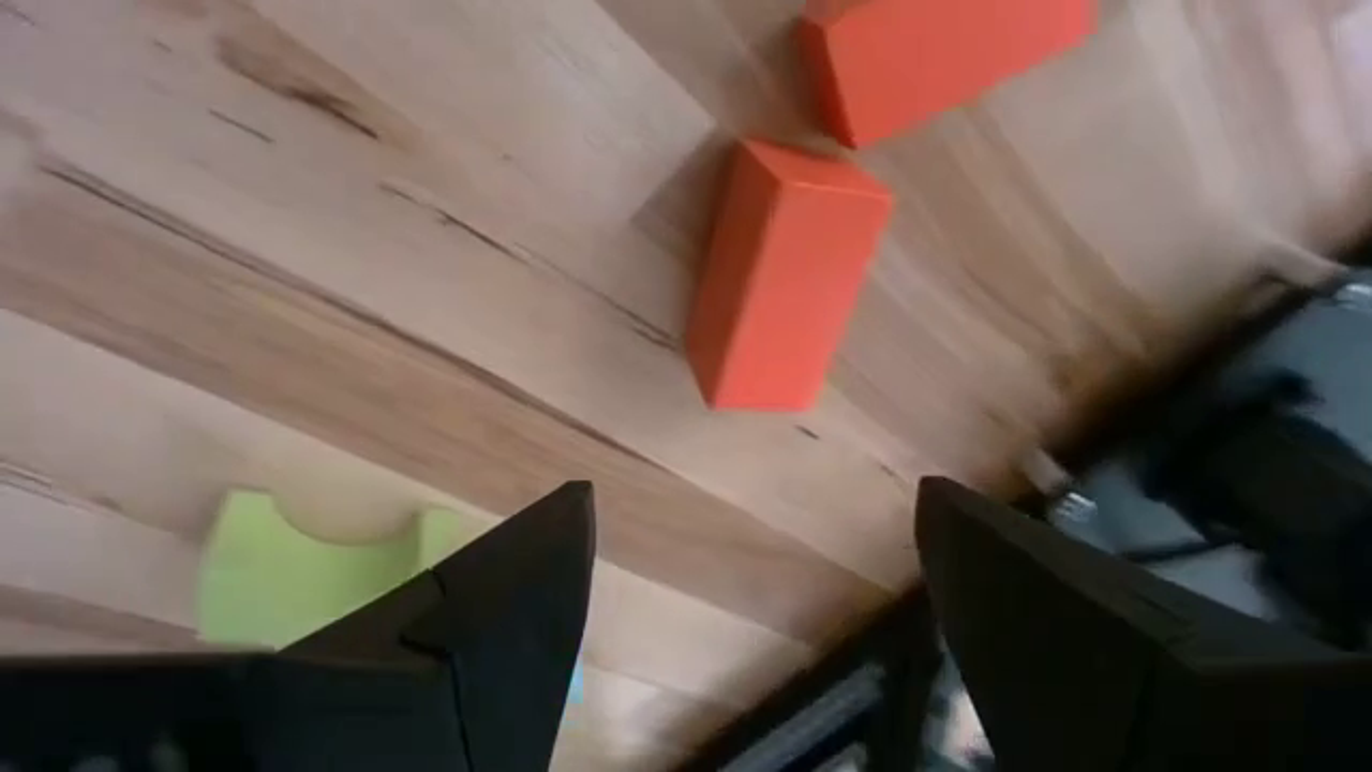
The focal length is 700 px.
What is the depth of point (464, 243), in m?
0.17
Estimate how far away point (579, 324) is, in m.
0.19
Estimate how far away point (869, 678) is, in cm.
31.4
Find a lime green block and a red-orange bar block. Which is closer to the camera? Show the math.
Lime green block: at (288, 582), depth ~ 18.9 cm
Red-orange bar block: at (807, 204), depth ~ 14.8 cm
Depths: 14.8 < 18.9
Answer: red-orange bar block
